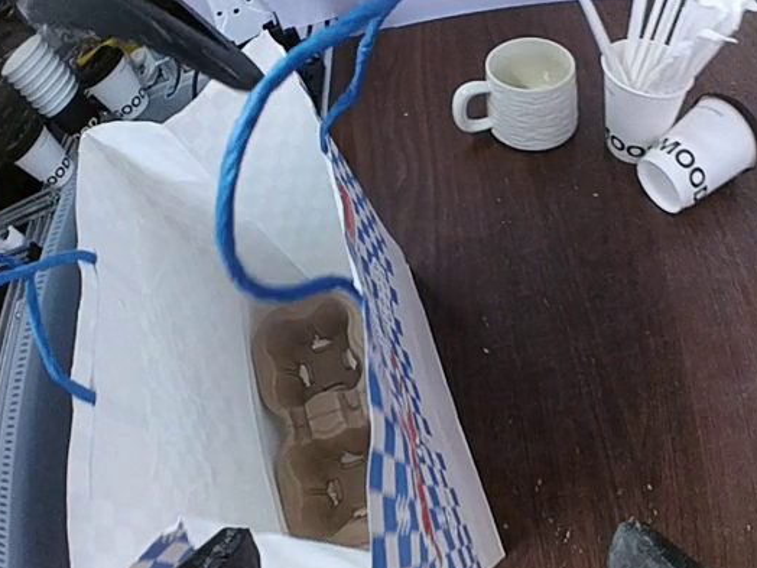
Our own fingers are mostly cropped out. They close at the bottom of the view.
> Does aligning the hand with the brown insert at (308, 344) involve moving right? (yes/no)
No.
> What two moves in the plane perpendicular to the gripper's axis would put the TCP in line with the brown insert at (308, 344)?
In gripper coordinates, pointing the fingers straight at the brown insert at (308, 344) calls for a shift of 11.2 centimeters left and 13.3 centimeters down.
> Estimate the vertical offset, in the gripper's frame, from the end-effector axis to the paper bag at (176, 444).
For the arm to point straight at the paper bag at (176, 444), its up/down shift in the gripper frame is 7.6 centimeters down.
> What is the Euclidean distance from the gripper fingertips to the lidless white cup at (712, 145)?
It's 43.8 centimeters.
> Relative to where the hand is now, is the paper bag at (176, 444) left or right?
My answer: left.
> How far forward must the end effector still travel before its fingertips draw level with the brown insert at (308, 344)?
Roughly 32.9 centimeters.
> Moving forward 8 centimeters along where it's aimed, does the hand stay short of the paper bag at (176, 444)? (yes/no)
Yes.
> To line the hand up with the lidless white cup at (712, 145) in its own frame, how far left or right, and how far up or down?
It's 26.1 centimeters right and 6.1 centimeters up in the gripper's frame.
